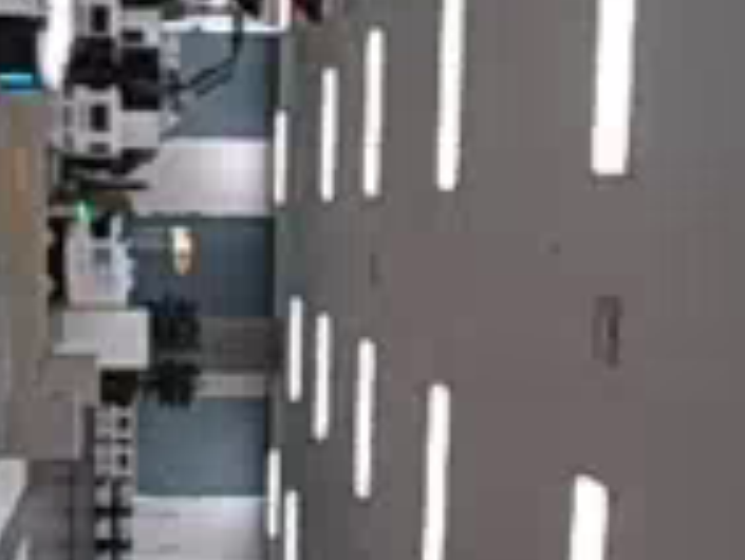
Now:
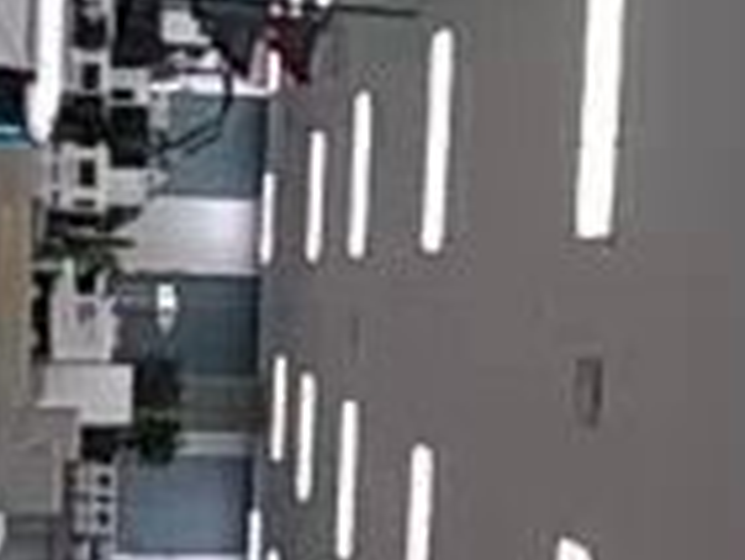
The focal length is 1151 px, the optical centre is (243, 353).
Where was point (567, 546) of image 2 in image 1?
[585, 484]
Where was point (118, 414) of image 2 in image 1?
[136, 357]
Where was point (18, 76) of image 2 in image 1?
[29, 23]
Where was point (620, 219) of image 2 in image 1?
[637, 155]
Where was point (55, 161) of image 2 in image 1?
[67, 104]
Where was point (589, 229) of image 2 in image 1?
[605, 166]
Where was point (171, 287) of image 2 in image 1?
[186, 229]
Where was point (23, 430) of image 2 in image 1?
[43, 376]
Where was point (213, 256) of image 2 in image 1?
[227, 197]
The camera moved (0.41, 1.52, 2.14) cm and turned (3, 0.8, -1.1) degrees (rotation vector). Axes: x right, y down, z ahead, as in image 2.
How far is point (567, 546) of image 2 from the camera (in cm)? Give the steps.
Same point in image 1: (585, 484)
Lens distortion: small
Without the rotation = (585, 484) rotated by (-3, -0.8, 1.1) degrees = (567, 551)
Parallax in y = 551 - 546 = 5 px, too small to triangulate
Depth by eye: about 440.6 cm
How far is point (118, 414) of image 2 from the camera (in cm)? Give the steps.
Same point in image 1: (136, 357)
Lens distortion: small
Without the rotation = (136, 357) rotated by (-3, -0.8, 1.1) degrees = (119, 415)
Parallax in x = 119 - 118 = 1 px, too small to triangulate
Depth by eye: about 1088.6 cm
